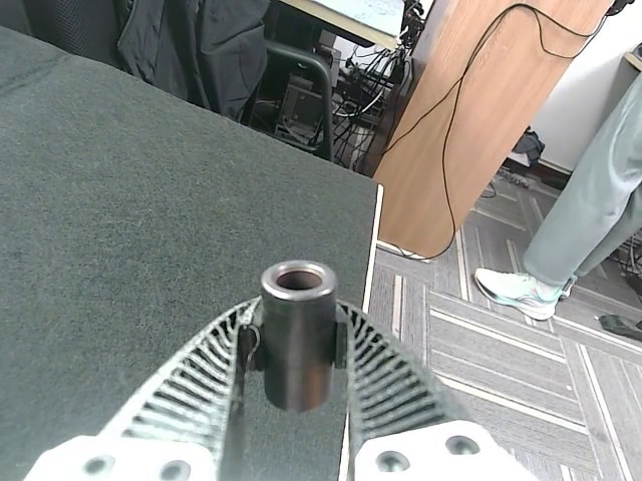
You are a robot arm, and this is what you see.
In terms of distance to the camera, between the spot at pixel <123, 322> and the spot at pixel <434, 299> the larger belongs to the spot at pixel <434, 299>.
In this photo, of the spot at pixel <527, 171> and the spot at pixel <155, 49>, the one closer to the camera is the spot at pixel <155, 49>.
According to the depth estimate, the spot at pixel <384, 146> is 1167mm from the camera.
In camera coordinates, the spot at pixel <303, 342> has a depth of 114mm.
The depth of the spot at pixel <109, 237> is 262mm.
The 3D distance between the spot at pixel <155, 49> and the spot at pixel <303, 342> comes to 590mm.
